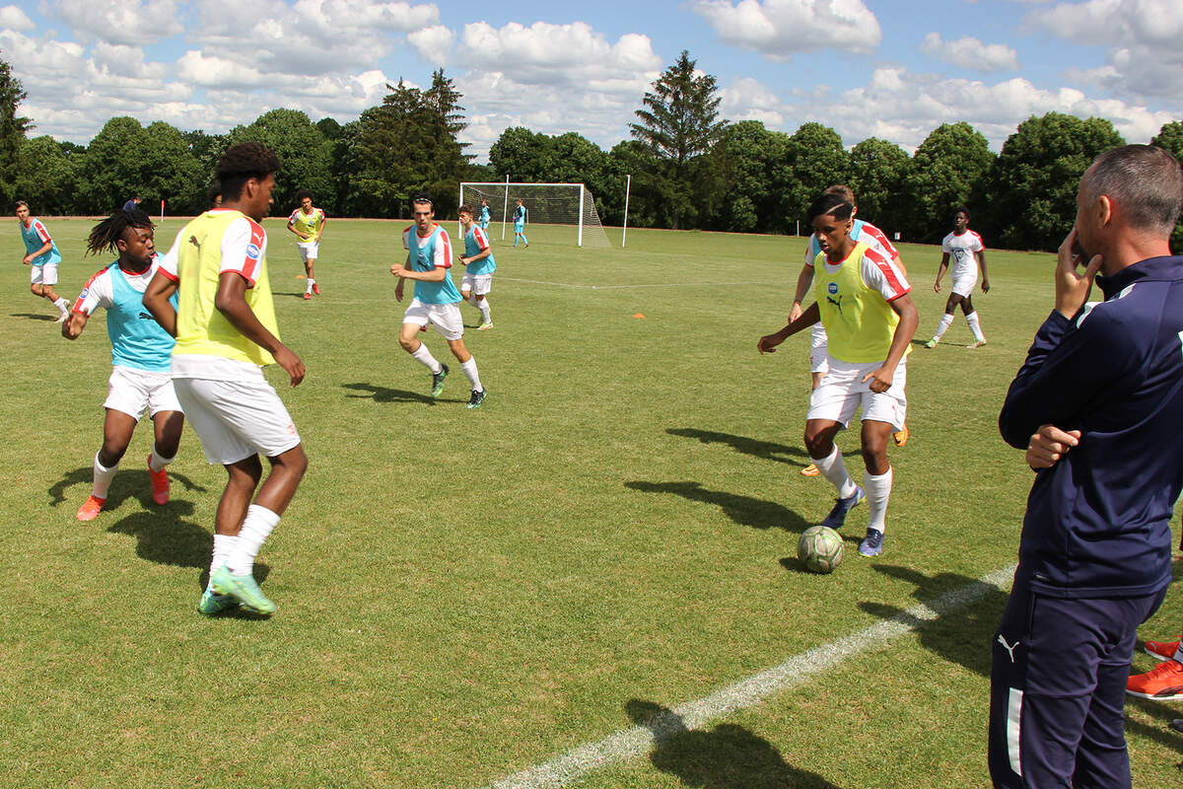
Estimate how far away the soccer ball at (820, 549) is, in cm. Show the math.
Edge pixels: (820, 525), (820, 573)
Actual size: about 30.3 cm
Apparent size = 573 - 525 = 48 px
Focal length: about 860 px
Distance from the camera = focal length * actual size / apparent size = 860 * 30.3 / 48 = 542.9 cm
